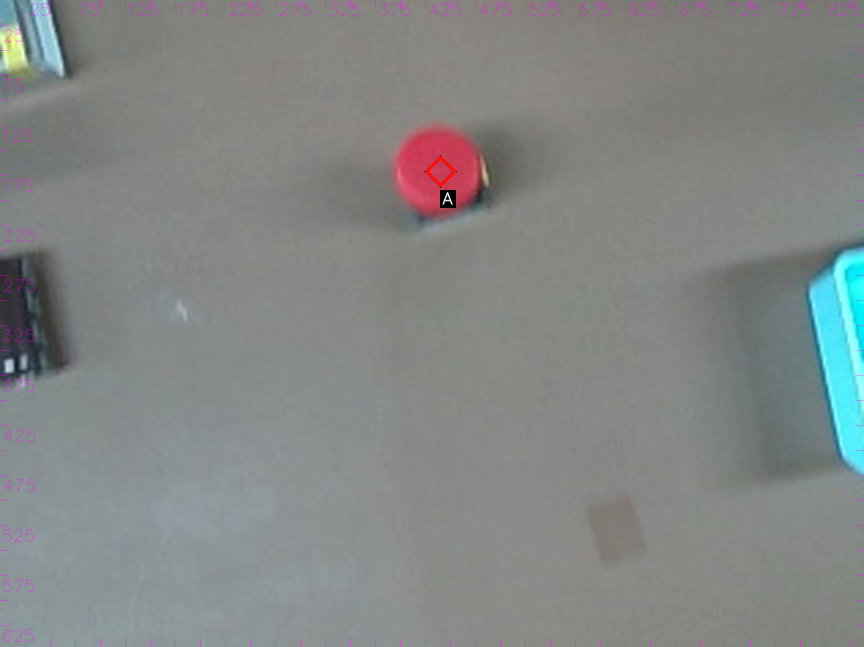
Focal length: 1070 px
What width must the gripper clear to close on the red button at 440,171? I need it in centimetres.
Around 4.0 cm.
